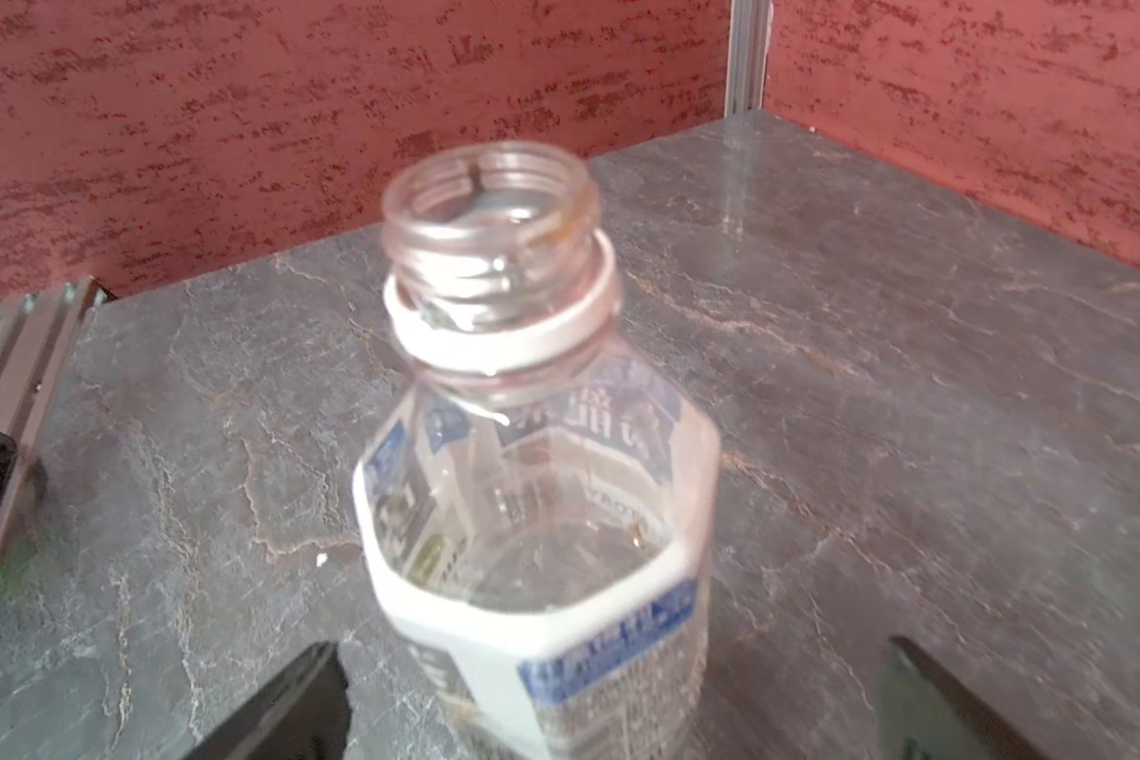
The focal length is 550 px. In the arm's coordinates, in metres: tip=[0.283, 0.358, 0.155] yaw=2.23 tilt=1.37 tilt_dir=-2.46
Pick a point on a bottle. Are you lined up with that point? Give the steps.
Bottle: pixel (521, 624)
Going straight down, the gripper lands at: (606, 675)
Gap right in the picture ~ -0.009 m
Gap up in the picture ~ -0.005 m (measured parallel to the ground, though from here the point appears above the landing spot)
Picture right, in the arm's axes = (cos(yaw), sin(yaw)) = (cos(2.23), sin(2.23)) = (-0.612, 0.790)
Picture up, in the arm's axes = (-sin(yaw), cos(yaw)) = (-0.790, -0.612)
Move = gap right * picture right + gap up * picture up = -0.009 * (-0.612, 0.790) + (-0.005) * (-0.790, -0.612) = (0.009, -0.004) m
New position = tip + move = (0.283, 0.358) + (0.009, -0.004) = (0.292, 0.354) m
Length of the move = sqrt(0.009**2 + (-0.004)**2) = 0.010 m
Lined up (within 0.02 m)? 0.010 < 0.02, so yes
